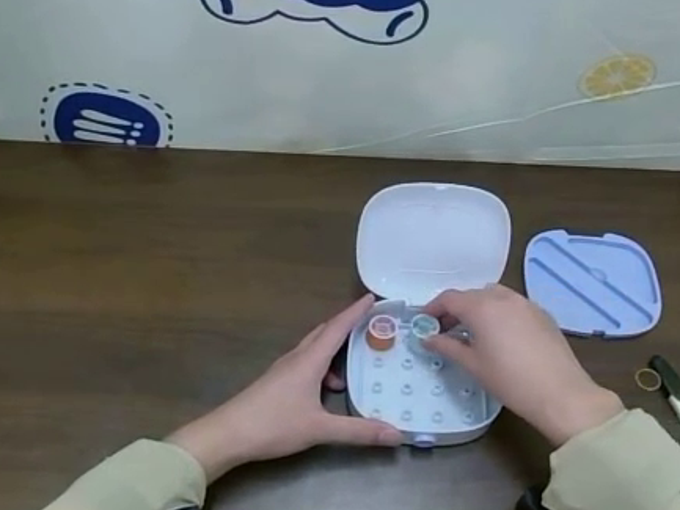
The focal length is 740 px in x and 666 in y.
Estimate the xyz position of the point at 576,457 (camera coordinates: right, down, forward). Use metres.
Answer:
(0.140, 0.132, 0.437)

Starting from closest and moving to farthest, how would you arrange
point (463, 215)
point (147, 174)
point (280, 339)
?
point (463, 215)
point (280, 339)
point (147, 174)

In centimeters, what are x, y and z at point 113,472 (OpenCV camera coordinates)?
(-13.1, 14.0, 44.7)

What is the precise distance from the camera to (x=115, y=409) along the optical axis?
585 millimetres

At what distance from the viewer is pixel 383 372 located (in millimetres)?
592

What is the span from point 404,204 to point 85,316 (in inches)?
11.30

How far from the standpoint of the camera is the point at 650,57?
587 millimetres

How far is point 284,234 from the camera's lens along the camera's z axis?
2.254ft

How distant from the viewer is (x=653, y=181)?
0.740 m

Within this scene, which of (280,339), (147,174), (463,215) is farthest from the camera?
(147,174)

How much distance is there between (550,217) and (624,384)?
192 mm

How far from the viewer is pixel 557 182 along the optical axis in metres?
0.739

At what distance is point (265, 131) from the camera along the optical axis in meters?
0.707

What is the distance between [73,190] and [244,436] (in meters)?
0.359

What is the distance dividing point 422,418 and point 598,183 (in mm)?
342

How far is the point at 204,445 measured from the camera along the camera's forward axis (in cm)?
48.1

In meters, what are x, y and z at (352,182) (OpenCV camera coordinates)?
(0.013, -0.080, 0.736)

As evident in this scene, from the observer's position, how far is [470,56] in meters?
0.597

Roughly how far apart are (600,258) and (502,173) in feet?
0.495

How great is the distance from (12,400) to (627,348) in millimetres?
492

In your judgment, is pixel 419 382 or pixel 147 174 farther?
pixel 147 174

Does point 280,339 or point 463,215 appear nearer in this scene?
point 463,215

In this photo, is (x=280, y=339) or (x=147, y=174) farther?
(x=147, y=174)
